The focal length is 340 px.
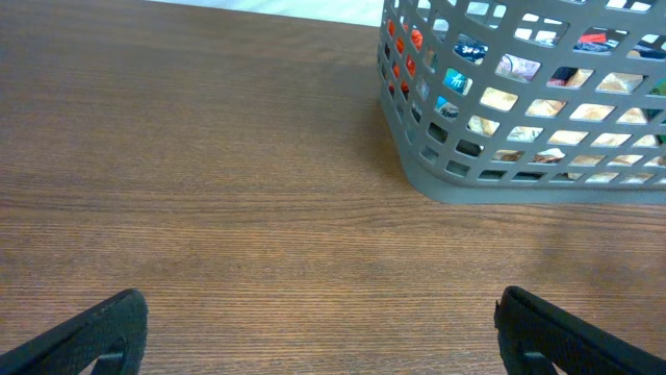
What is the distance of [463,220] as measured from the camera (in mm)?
303

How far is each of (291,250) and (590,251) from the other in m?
0.265

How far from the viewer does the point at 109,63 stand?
1.271ft

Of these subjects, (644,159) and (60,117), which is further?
(60,117)

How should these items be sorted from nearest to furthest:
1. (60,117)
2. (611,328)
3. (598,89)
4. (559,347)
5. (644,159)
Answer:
(559,347)
(598,89)
(611,328)
(644,159)
(60,117)

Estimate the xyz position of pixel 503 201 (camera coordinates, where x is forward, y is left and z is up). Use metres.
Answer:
(0.319, -0.160, -0.013)

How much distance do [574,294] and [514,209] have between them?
0.282ft

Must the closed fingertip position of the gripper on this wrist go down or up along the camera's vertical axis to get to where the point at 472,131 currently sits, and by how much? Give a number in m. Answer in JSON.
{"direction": "up", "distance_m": 0.073}

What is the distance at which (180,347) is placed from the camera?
20.1 centimetres

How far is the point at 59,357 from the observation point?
2.42 inches

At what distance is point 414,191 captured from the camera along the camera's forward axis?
31.8 centimetres

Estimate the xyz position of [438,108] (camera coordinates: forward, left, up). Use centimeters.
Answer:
(24.9, -7.7, 5.9)

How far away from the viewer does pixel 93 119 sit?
32.1 centimetres

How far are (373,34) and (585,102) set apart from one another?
397mm

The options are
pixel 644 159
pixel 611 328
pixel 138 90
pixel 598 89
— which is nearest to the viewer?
pixel 598 89

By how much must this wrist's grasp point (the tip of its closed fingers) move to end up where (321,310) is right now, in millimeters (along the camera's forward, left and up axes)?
(134, 8, -50)

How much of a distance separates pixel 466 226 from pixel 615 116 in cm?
13.2

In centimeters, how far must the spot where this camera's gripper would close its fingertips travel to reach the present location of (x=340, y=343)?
13.8

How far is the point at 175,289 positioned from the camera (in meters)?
0.224

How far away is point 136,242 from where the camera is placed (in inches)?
9.55

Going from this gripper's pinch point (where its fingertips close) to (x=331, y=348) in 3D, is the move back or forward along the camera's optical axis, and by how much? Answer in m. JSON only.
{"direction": "forward", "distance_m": 0.118}

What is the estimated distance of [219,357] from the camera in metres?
0.201

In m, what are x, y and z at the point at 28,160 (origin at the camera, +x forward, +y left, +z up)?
(0.277, 0.253, 0.023)

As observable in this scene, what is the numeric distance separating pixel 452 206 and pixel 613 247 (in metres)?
0.152

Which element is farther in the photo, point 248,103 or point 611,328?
point 248,103

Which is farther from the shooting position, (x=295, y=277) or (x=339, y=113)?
(x=339, y=113)

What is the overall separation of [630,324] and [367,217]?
21.5 centimetres
